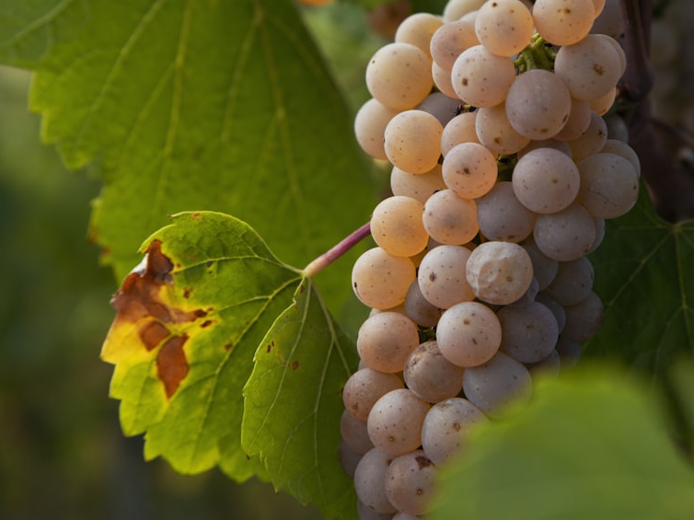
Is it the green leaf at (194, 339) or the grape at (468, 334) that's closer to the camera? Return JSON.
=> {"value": "grape"}
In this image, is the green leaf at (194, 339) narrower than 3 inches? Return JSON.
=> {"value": true}
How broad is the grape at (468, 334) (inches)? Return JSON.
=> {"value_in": 0.5}
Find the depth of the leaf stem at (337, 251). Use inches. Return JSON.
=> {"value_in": 12.9}
